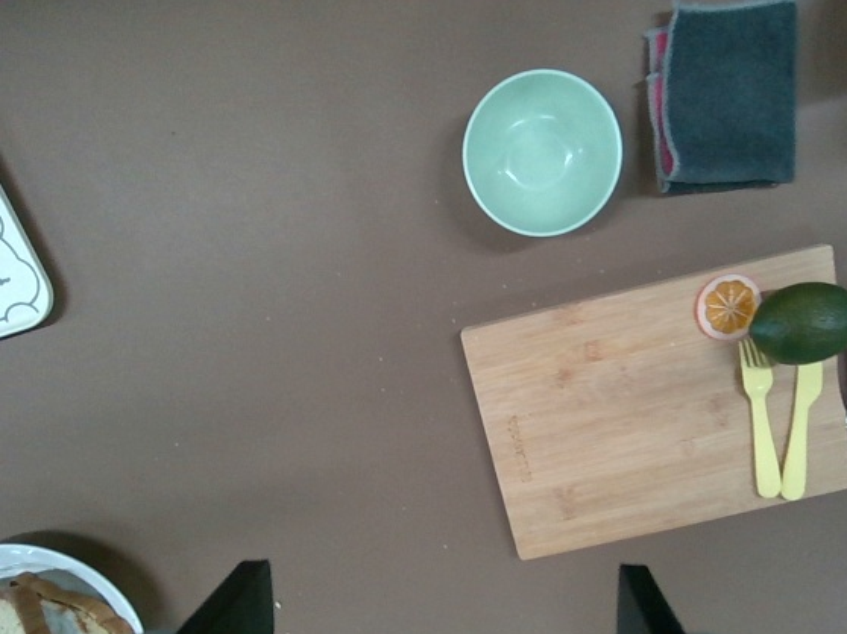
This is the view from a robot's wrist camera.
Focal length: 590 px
How far apart are the jaw tips and the cutting board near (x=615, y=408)? Give it in centimetres.
39.6 centimeters from the fingertips.

displacement to the blue bowl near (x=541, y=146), fingertip origin, gripper axes
Give it in centimetres.
To get to the blue bowl: 5.6 centimeters right, 20.1 centimeters up and 34.1 centimeters forward.

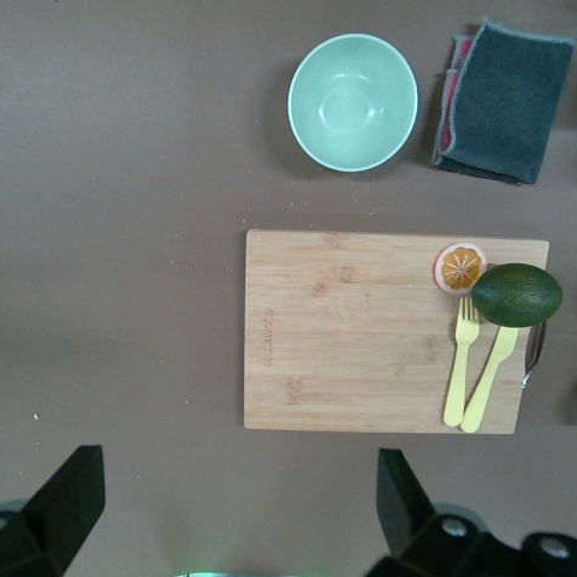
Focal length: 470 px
How far apart are the jaw tips and the cutting board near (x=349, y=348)? Give it in centimetres.
38.2 centimeters from the fingertips.

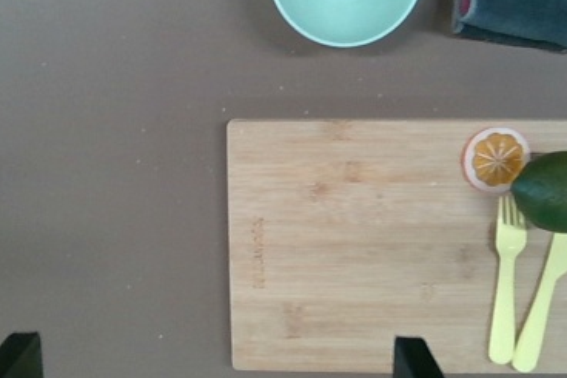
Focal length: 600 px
How far apart are the jaw tips and the cutting board near (x=359, y=227)? Give it in centimetres.
38.4 centimeters from the fingertips.

